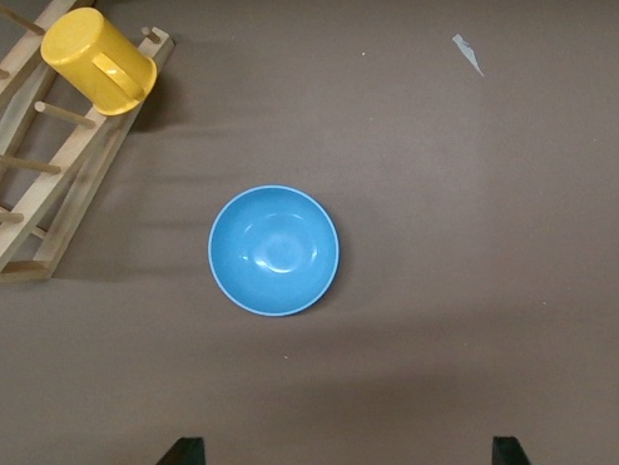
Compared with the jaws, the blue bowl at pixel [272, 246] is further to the left in the image.
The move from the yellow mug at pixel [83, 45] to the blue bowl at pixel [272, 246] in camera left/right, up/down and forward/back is 14.1 centimetres to the right, 17.2 centimetres down and 11.4 centimetres forward.
